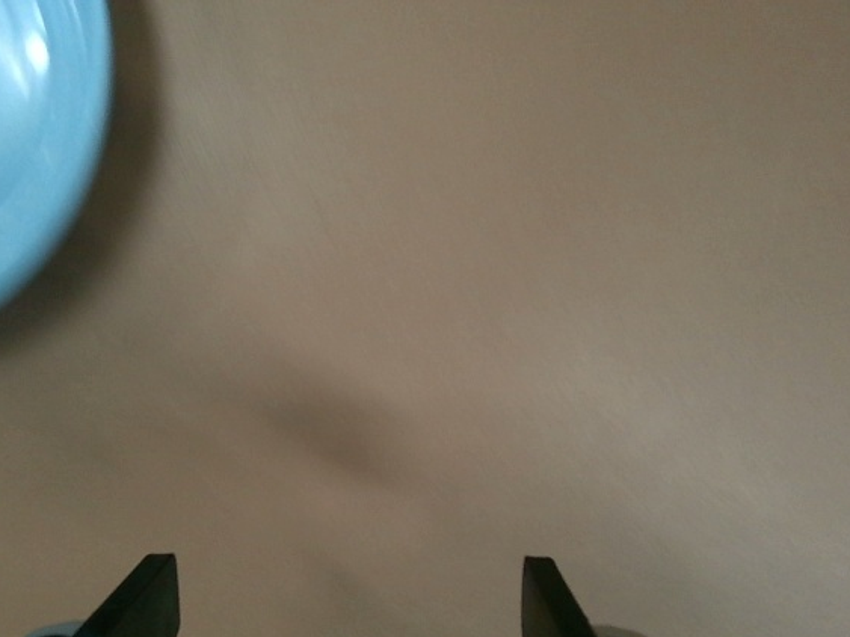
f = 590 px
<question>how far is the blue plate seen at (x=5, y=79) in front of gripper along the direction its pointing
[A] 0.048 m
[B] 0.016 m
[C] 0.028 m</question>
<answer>[A] 0.048 m</answer>
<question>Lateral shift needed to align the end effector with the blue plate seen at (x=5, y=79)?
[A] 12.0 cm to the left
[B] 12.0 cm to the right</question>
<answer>[A] 12.0 cm to the left</answer>
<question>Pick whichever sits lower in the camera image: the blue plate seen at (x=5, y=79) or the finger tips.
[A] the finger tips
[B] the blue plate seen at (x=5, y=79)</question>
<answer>[A] the finger tips</answer>
